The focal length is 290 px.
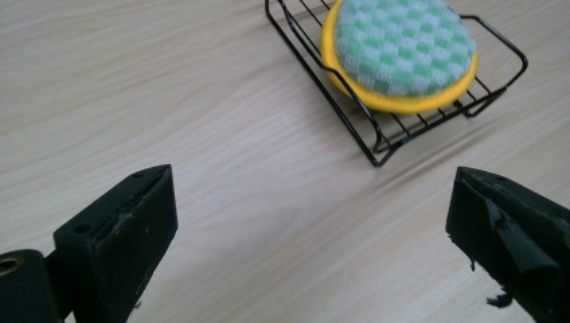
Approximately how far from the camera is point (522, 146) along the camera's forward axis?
252 millimetres

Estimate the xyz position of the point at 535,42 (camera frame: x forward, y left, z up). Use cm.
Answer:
(30.9, -27.0, 12.7)

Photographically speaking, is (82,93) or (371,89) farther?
(82,93)

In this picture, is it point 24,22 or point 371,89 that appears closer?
point 371,89

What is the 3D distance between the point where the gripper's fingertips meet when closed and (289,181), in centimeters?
11.4

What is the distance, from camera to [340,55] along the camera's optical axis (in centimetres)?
20.8

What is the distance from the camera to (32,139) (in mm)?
226

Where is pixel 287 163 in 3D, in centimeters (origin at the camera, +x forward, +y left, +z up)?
(23.2, -0.3, -0.2)

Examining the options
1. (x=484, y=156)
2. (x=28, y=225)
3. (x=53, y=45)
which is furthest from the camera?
(x=53, y=45)

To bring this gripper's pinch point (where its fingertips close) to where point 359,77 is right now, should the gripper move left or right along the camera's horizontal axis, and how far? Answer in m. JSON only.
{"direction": "right", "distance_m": 0.042}

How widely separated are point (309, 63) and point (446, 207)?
0.17 meters

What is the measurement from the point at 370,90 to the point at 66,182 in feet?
0.76

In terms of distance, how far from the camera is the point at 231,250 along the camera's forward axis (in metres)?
0.20

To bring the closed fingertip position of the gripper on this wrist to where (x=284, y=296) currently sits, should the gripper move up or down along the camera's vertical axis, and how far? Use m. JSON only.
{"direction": "down", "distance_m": 0.083}

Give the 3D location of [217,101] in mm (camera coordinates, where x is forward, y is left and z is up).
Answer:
(252, 58, 51)

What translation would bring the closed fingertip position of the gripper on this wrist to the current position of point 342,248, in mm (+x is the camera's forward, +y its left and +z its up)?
(95, -31, -56)

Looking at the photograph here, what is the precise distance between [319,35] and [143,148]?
198 mm

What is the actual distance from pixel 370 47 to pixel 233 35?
0.15 metres

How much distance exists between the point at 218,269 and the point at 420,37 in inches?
8.58

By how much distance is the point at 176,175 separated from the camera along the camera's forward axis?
222mm

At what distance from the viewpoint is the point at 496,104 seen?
269 mm

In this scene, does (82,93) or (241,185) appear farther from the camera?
(82,93)

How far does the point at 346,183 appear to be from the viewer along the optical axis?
0.747 ft

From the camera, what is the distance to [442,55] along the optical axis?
8.07 inches

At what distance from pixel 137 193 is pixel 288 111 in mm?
190

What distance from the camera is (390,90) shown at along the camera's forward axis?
0.654ft

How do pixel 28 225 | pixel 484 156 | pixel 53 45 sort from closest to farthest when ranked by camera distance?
pixel 28 225
pixel 484 156
pixel 53 45
